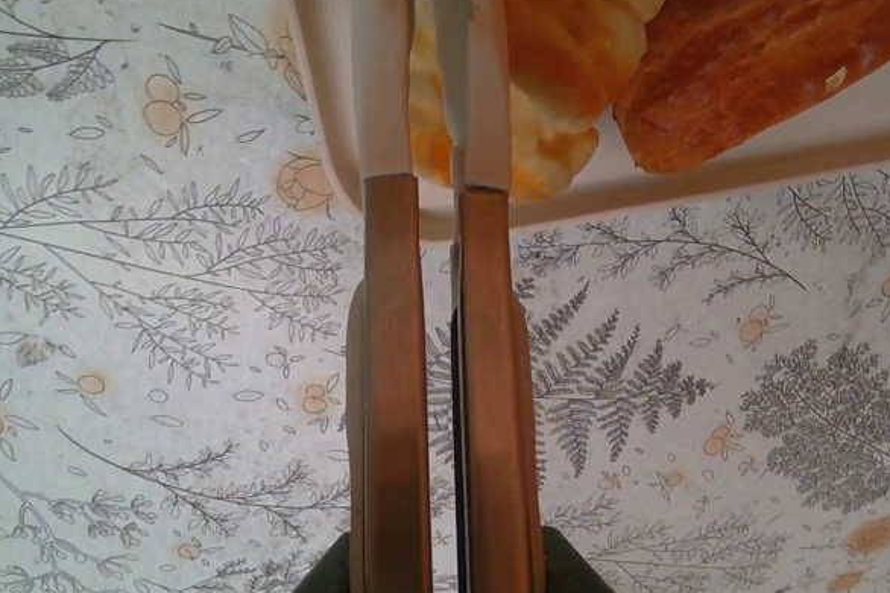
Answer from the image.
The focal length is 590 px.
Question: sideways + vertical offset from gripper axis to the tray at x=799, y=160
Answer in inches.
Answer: It's 4.7 in right and 1.7 in up in the gripper's frame.

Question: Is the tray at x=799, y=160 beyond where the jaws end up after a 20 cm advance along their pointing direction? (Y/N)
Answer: N

